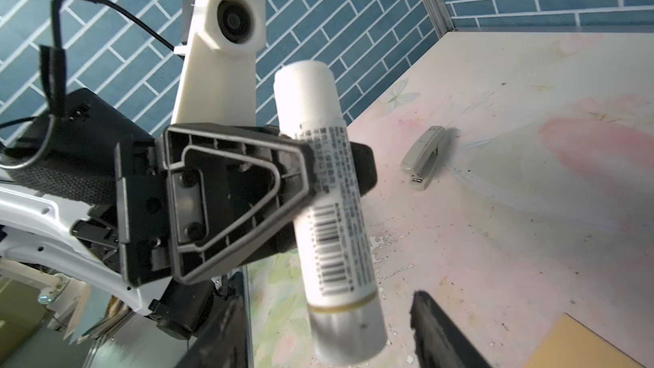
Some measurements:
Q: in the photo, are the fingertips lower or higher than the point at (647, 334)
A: higher
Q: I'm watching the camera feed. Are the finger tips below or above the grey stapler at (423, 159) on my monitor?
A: below
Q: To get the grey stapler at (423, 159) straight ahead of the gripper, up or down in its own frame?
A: down
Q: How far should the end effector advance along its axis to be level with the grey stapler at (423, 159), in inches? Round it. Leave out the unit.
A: 12
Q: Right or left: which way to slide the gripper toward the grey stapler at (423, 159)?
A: right
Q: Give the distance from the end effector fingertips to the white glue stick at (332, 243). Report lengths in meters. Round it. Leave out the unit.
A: 0.03
